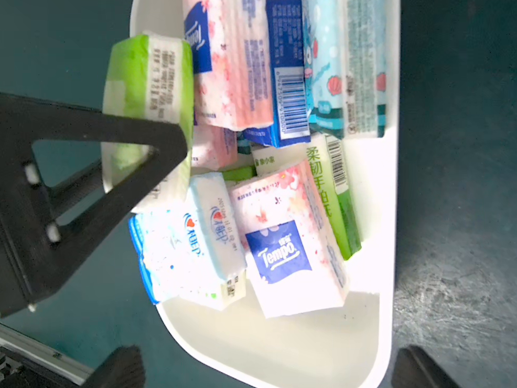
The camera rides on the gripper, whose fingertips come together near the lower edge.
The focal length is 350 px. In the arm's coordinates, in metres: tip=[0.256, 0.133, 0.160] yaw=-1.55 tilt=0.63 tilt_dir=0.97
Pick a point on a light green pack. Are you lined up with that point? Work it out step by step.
Light green pack: at (147, 81)
Spot straight below the gripper: (389, 233)
Error right in the image: about -0.092 m
Error up in the image: about 0.082 m
Image right, in the arm's axes = (cos(yaw), sin(yaw)) = (cos(-1.55), sin(-1.55)) = (0.021, -1.000)
Image up, in the arm's axes = (-sin(yaw), cos(yaw)) = (1.000, 0.021)
Move = error right * image right + error up * image up = -0.092 * (0.021, -1.000) + 0.082 * (1.000, 0.021) = (0.080, 0.094) m
New position = tip + move = (0.256, 0.133) + (0.080, 0.094) = (0.336, 0.227) m
Distance to move = sqrt(0.080^2 + 0.094^2) = 0.123 m
Lined up (within 0.02 m)? 0.123 >= 0.02, so no
